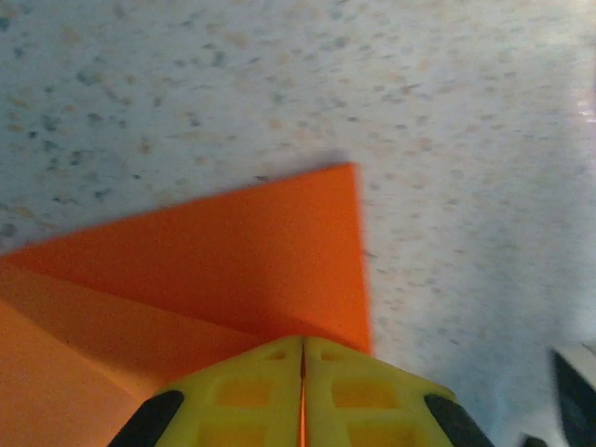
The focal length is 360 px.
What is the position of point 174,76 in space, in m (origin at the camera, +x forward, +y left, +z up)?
(0.079, 0.027, 0.032)

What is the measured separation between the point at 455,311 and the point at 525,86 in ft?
0.333

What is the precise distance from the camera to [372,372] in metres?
0.071

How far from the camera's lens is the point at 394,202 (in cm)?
12.2

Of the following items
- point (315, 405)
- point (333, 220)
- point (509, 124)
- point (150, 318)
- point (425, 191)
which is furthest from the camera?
point (509, 124)

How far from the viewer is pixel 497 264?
167 mm

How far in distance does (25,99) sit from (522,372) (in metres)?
0.248

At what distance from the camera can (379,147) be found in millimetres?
114

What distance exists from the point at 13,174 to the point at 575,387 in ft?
0.563

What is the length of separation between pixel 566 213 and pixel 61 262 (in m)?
0.233

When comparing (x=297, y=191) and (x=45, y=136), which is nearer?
(x=45, y=136)

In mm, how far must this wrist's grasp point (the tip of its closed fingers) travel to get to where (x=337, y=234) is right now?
34

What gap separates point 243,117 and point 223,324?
5.1cm

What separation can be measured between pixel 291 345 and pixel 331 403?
0.023 m

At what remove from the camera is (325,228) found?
0.100m

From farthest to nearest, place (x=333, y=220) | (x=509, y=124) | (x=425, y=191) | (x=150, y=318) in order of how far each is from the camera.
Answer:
(x=509, y=124) > (x=425, y=191) > (x=333, y=220) > (x=150, y=318)

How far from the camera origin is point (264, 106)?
91 mm

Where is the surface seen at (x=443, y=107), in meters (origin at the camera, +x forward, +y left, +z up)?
(0.128, -0.052, 0.041)

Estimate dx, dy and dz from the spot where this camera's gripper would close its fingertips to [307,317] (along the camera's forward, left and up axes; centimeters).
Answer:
(0.7, -0.1, 0.8)

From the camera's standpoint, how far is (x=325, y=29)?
0.318 feet

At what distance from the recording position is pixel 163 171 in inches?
3.18

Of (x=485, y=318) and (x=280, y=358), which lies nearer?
(x=280, y=358)

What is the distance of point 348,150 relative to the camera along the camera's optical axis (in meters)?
0.108

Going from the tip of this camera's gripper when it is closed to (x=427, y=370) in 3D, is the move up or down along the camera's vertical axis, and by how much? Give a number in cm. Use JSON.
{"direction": "down", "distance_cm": 2.7}

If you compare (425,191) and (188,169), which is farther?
(425,191)

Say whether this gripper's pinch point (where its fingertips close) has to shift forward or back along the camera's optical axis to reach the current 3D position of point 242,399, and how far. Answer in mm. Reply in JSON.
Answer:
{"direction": "back", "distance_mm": 20}

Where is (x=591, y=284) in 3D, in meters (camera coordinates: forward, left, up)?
(0.238, -0.195, -0.041)
